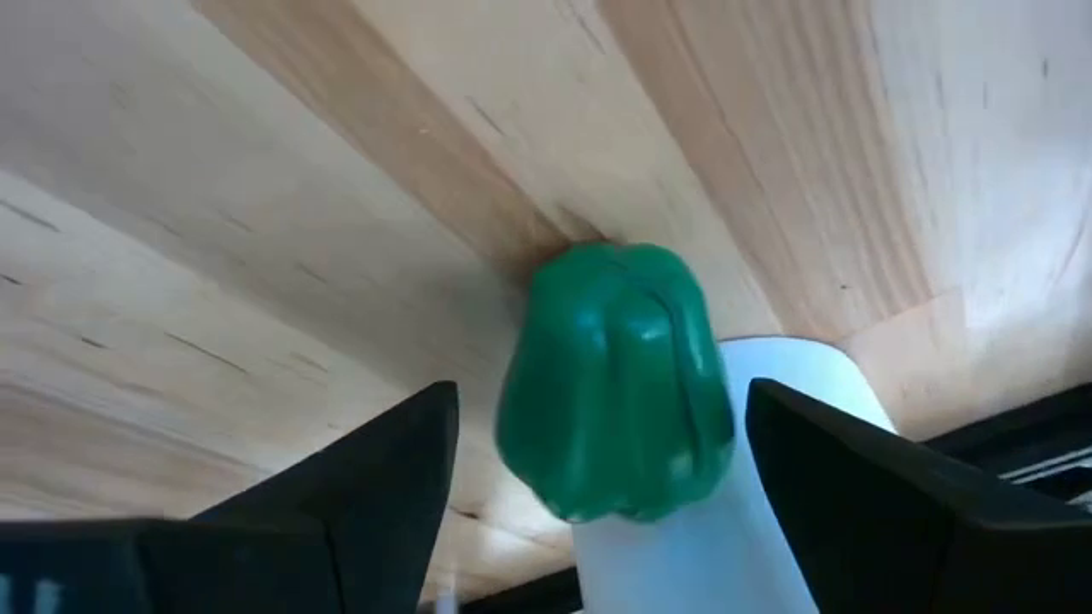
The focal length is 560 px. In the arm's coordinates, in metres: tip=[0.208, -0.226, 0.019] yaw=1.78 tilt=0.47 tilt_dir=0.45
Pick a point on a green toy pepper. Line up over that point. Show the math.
Green toy pepper: at (623, 384)
Where the gripper would land: (610, 403)
Error right in the image: about 0.001 m
Error up in the image: about 0.011 m
Image right, in the arm's axes = (cos(yaw), sin(yaw)) = (cos(1.78), sin(1.78)) = (-0.208, 0.978)
Image up, in the arm's axes = (-sin(yaw), cos(yaw)) = (-0.978, -0.208)
Move = error right * image right + error up * image up = 0.001 * (-0.208, 0.978) + 0.011 * (-0.978, -0.208) = (-0.011, -0.001) m
Target = tip + move = (0.208, -0.226) + (-0.011, -0.001) = (0.197, -0.227) m
Length of the move = sqrt((-0.011)^2 + (-0.001)^2) = 0.011 m
Lined up already (within 0.02 m)? 0.011 < 0.02, so yes
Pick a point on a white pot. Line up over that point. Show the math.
White pot: at (686, 555)
Where the gripper would land: (610, 403)
Error right in the image: about 0.015 m
Error up in the image: about -0.033 m
Image right, in the arm's axes = (cos(yaw), sin(yaw)) = (cos(1.78), sin(1.78)) = (-0.208, 0.978)
Image up, in the arm's axes = (-sin(yaw), cos(yaw)) = (-0.978, -0.208)
Move = error right * image right + error up * image up = 0.015 * (-0.208, 0.978) + (-0.033) * (-0.978, -0.208) = (0.029, 0.022) m
Target = tip + move = (0.208, -0.226) + (0.029, 0.022) = (0.237, -0.204) m
Length of the move = sqrt(0.029^2 + 0.022^2) = 0.036 m
Lined up already (within 0.02 m)? 0.036 >= 0.02, so no
